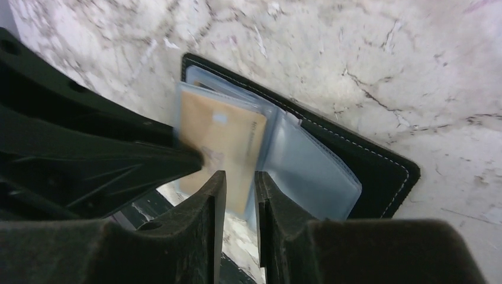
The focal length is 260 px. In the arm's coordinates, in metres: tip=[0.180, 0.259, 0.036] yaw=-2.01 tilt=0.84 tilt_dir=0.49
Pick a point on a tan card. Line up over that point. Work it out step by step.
Tan card: pixel (222, 128)
Going straight down, the gripper lands at: (259, 165)
Gap right in the picture ≈ -0.021 m
Gap up in the picture ≈ 0.022 m
Picture right, in the arm's axes = (cos(yaw), sin(yaw)) = (cos(-2.01), sin(-2.01)) = (-0.425, -0.905)
Picture up, in the arm's axes = (-sin(yaw), cos(yaw)) = (0.905, -0.425)
Move = gap right × picture right + gap up × picture up = -0.021 × (-0.425, -0.905) + 0.022 × (0.905, -0.425) = (0.029, 0.010) m
Target = tip + move = (0.180, 0.259) + (0.029, 0.010) = (0.209, 0.269) m
Distance to move = √(0.029² + 0.010²) = 0.031 m
Lined up to begin with (within 0.02 m)? 0.031 ≥ 0.02, so no
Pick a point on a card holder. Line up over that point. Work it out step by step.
Card holder: pixel (388, 174)
Going straight down, the gripper lands at: (259, 165)
Gap right in the picture ≈ 0.070 m
Gap up in the picture ≈ 0.018 m, after correcting for the viewing angle (in raw pixels, the point is below the landing spot)
Picture right, in the arm's axes = (cos(yaw), sin(yaw)) = (cos(-2.01), sin(-2.01)) = (-0.425, -0.905)
Picture up, in the arm's axes = (-sin(yaw), cos(yaw)) = (0.905, -0.425)
Move = gap right × picture right + gap up × picture up = 0.070 × (-0.425, -0.905) + 0.018 × (0.905, -0.425) = (-0.013, -0.071) m
Target = tip + move = (0.180, 0.259) + (-0.013, -0.071) = (0.167, 0.188) m
Distance to move = √((-0.013)² + (-0.071)²) = 0.072 m
Lined up to begin with (within 0.02 m)? 0.072 ≥ 0.02, so no
